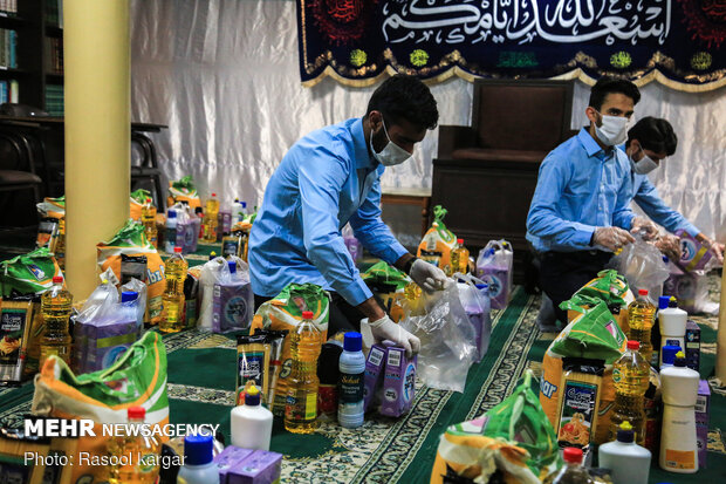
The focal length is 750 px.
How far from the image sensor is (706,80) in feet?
19.1

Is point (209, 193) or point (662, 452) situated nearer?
point (662, 452)

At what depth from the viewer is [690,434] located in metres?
2.17

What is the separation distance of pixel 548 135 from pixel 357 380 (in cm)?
416

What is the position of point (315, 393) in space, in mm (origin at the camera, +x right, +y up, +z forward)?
(-149, -475, 2355)

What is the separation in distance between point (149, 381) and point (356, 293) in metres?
0.91

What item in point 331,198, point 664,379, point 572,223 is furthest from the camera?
point 572,223

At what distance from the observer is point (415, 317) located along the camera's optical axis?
3133 millimetres

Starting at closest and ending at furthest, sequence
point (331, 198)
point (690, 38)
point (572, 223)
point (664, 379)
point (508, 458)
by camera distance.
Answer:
point (508, 458)
point (664, 379)
point (331, 198)
point (572, 223)
point (690, 38)

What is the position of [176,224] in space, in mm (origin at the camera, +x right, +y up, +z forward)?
(-1371, 129, 5496)

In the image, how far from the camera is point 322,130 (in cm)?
268

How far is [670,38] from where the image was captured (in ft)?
19.1

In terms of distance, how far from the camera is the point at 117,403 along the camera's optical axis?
61.7 inches

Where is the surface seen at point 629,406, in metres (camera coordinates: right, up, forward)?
(0.76, -0.47, 2.13)

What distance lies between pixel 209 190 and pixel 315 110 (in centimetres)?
134

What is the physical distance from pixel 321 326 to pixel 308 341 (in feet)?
0.34

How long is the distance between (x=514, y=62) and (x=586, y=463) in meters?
4.70

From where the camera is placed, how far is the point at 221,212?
6230 mm

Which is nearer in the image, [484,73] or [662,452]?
[662,452]

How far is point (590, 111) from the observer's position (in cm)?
350

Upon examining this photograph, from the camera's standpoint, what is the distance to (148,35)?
7.41m

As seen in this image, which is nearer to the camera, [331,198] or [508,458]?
[508,458]

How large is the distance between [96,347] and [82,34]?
5.22ft
